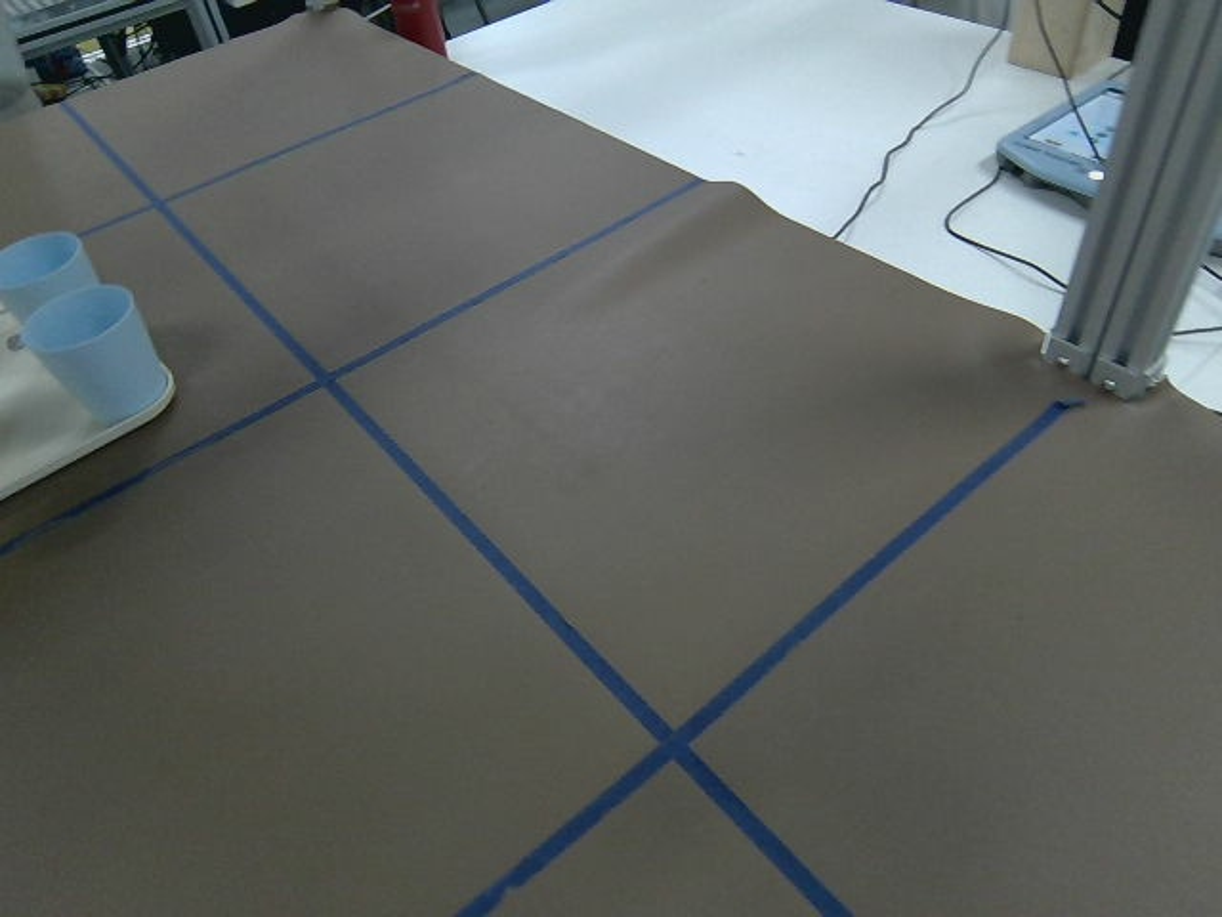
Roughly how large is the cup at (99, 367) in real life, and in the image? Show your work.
True span ≈ 10.1 cm
Edges: (67, 292), (121, 419)
Span in pixels = √((121 - 67)² + (419 - 292)²) = 138 px
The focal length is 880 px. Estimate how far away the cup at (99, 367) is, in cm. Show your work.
Distance = focal length · true span / span in pixels = 880 · 10.1 / 138 = 64.4 cm
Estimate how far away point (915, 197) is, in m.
0.97
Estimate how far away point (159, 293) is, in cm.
80.0
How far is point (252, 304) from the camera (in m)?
0.77
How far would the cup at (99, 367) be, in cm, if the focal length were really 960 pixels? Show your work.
Distance = focal length · true span / span in pixels = 960 · 10.1 / 138 = 70.3 cm
